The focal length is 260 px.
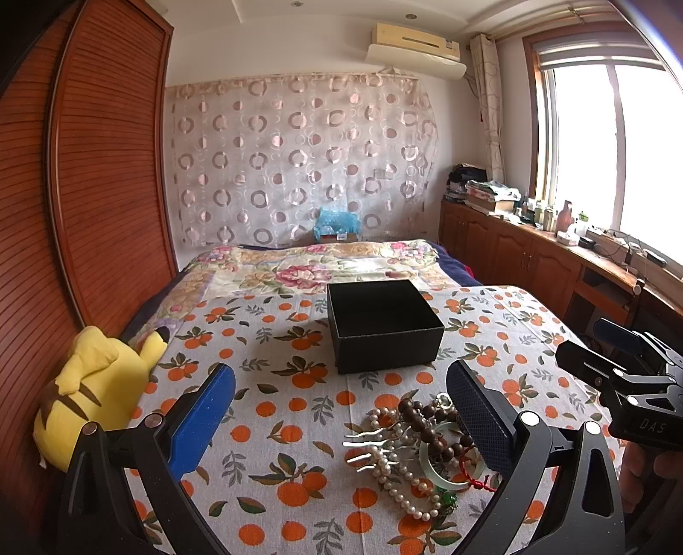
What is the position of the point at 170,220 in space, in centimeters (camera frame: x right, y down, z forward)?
(-146.8, -60.6, 186.8)

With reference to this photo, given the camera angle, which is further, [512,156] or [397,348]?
[512,156]

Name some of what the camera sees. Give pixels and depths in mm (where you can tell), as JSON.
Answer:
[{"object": "yellow plush toy", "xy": [94, 389]}, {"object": "floral quilt", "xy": [316, 267], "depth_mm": 1318}, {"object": "orange-print cloth", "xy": [278, 384], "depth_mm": 282}, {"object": "wooden wardrobe", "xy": [86, 192]}]

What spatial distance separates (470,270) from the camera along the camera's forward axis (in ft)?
4.319

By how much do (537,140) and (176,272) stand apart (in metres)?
2.578

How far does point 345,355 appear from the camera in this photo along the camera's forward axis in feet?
0.930

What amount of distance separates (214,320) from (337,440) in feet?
0.916

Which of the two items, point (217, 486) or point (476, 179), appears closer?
point (217, 486)

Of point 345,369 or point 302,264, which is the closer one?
point 345,369

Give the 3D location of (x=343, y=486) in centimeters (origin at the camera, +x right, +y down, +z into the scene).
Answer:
(0.2, 16.6, 17.7)

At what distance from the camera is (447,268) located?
1.311m

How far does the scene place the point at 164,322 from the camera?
71.1cm

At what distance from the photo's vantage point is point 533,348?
320 mm

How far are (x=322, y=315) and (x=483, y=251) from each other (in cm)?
172.6

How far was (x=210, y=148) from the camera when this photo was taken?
169.1 cm

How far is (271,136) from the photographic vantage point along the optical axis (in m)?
1.749

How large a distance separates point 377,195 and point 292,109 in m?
1.018

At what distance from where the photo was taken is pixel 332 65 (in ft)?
5.068
